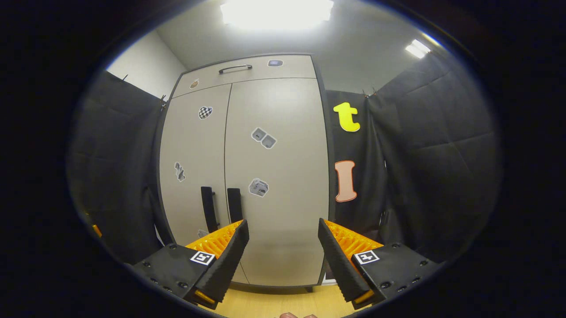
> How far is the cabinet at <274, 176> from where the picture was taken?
312 millimetres.
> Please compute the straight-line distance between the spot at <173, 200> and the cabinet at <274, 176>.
318 millimetres.
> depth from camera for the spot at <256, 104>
329 millimetres.
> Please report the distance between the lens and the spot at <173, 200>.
314 millimetres.
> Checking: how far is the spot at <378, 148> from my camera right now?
801 millimetres.
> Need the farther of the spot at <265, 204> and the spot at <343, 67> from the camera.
The spot at <343, 67>.
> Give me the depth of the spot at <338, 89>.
949 millimetres.
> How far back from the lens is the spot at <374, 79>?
826 millimetres.
